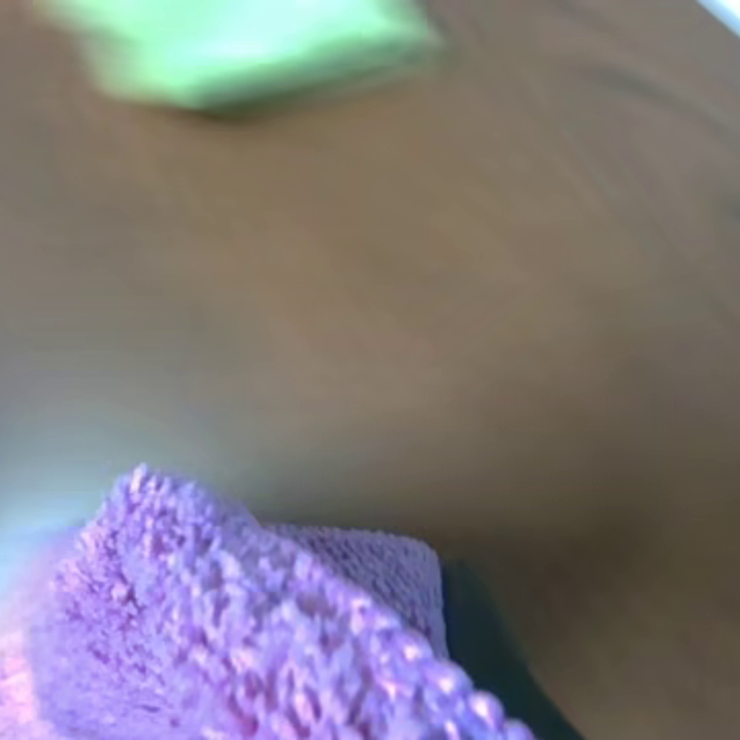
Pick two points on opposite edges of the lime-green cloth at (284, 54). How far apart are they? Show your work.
Real size ~ 18.3 cm
Endpoints: (87, 54), (426, 54)
Size in pixels = 426 - 87 = 339 px
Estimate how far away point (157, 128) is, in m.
0.344
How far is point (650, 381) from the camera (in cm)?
32.5
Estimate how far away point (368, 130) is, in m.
0.354
